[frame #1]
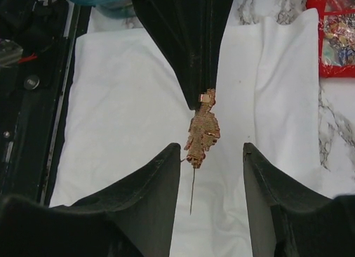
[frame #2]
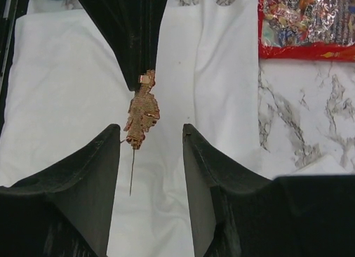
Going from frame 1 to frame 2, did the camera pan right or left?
right
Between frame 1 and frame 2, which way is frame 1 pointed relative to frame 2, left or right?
left
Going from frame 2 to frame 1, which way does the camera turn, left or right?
left
